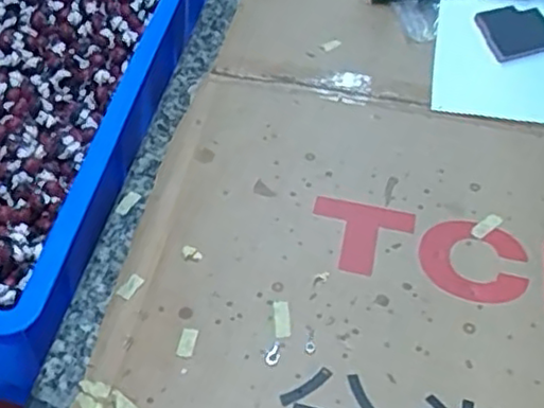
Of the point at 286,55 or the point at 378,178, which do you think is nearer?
the point at 378,178

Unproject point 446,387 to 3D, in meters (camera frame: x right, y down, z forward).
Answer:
(0.083, 0.089, 0.347)

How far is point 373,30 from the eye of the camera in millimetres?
540

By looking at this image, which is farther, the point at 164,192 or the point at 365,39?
the point at 365,39

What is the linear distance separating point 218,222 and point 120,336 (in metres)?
0.090

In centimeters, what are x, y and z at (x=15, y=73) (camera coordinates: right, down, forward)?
(-30.7, -15.4, 82.5)

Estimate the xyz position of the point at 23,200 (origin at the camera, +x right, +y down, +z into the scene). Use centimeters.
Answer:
(-24.6, -0.3, 68.2)

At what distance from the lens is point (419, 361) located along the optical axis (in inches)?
14.02

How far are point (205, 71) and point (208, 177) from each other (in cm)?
10.8

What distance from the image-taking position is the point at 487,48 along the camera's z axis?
528 mm

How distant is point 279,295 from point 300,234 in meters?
0.043

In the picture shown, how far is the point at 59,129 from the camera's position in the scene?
0.766 m

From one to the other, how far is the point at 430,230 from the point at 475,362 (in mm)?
83

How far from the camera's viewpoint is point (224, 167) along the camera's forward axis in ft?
1.431

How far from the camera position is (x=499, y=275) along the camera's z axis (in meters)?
0.395

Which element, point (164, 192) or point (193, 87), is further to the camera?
point (193, 87)

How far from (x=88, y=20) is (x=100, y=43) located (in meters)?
0.039

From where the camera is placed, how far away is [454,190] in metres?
0.432

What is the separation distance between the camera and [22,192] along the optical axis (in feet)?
2.260

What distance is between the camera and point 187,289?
0.374m

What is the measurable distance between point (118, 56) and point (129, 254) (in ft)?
1.740
